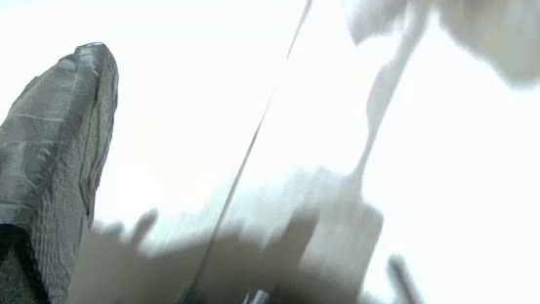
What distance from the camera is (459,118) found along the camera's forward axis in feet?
1.999

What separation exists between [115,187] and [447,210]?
1.179 feet

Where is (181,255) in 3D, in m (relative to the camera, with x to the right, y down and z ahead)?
(-0.099, 0.111, 0.713)

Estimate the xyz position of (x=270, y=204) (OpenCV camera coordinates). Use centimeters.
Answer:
(-0.1, 5.3, 67.5)

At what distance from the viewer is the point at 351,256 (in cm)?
66.4

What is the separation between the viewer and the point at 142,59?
679 mm

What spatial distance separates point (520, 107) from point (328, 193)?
20.8 centimetres

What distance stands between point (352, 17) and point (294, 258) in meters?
0.260

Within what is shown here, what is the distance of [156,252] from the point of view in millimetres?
720

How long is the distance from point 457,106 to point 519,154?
0.075 m

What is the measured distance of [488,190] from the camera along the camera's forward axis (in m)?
0.616

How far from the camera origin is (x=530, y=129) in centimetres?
59.5

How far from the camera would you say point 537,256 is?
0.617 m

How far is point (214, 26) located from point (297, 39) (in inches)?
3.53

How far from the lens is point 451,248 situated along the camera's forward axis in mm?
637

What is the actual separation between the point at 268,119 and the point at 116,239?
22.7 cm

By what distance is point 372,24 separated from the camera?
0.614m

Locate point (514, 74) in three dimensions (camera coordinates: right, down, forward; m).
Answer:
(0.232, -0.074, 0.589)
